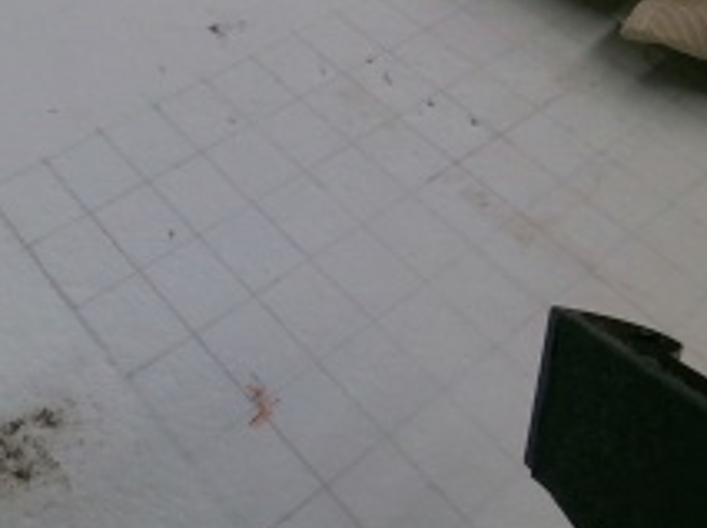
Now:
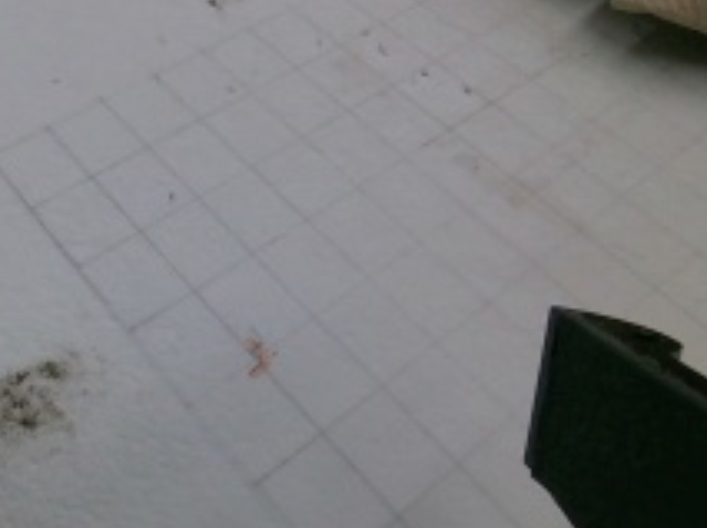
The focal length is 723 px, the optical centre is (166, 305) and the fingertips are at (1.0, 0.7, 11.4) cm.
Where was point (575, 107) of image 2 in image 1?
[585, 140]
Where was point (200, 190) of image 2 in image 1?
[200, 228]
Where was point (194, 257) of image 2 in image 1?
[194, 298]
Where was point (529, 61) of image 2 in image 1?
[537, 91]
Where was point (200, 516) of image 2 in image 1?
out of view
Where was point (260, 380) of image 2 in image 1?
[261, 429]
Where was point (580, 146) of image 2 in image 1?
[589, 181]
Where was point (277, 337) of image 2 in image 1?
[279, 383]
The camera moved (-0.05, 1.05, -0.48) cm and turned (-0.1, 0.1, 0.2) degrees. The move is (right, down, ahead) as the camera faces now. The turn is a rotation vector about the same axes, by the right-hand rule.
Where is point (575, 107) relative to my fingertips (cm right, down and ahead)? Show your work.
In image 1: (585, 140)
Lens distortion: small
Without the rotation = (585, 140) rotated by (0.1, -0.1, -0.2) degrees = (583, 137)
Parallax in y = 137 - 107 = 30 px
Pixels from centre = 137 - 305 = -168 px
Depth = (focal length · move down - pixels from centre · move ahead) / parallax = (723 · 1.05 - (-168) · (-0.48)) / 30 = (759.15 - 80.64) / 30 = 678.51 / 30 = 22.6 cm
Right of the camera = (x - centre x) · depth / focal length = (575 - 166) · 22.6 / 723 = 12.8 cm
Down from the camera = (y - centre y) · depth / focal length = (107 - 305) · 22.6 / 723 = -6.2 cm
Offset = (right, down, depth) - fingertips = (12.8, -6.2, 22.6) - (1.0, 0.7, 11.4) = (11.8, -6.9, 11.2) cm
Between the fingers? no
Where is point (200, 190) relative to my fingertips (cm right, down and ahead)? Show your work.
In image 1: (200, 228)
Lens distortion: small
Without the rotation = (200, 228) rotated by (0.1, -0.1, -0.2) degrees = (198, 227)
Parallax in y = 227 - 190 = 37 px
Pixels from centre = 227 - 305 = -78 px
Depth = (focal length · move down - pixels from centre · move ahead) / parallax = (723 · 1.05 - (-78) · (-0.48)) / 37 = (759.15 - 37.44) / 37 = 721.71 / 37 = 19.5 cm
Right of the camera = (x - centre x) · depth / focal length = (200 - 166) · 19.5 / 723 = 0.9 cm
Down from the camera = (y - centre y) · depth / focal length = (190 - 305) · 19.5 / 723 = -3.1 cm
Offset = (right, down, depth) - fingertips = (0.9, -3.1, 19.5) - (1.0, 0.7, 11.4) = (-0.1, -3.8, 8.1) cm
Between the fingers? no
